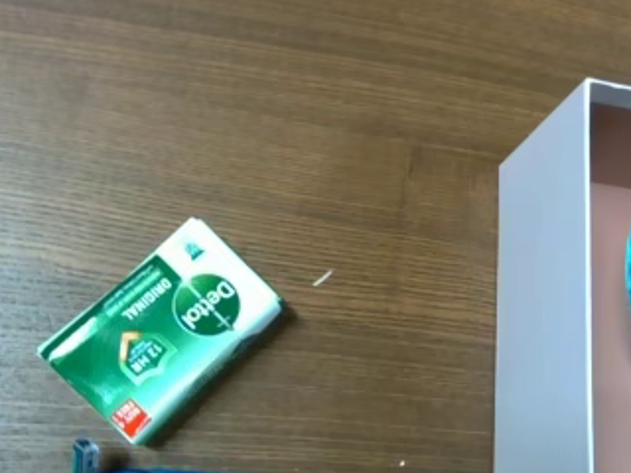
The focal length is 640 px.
In real life, the green soap carton at (148, 345) is about 0.09 m long.
In reality, the green soap carton at (148, 345) is 0.05 m wide.
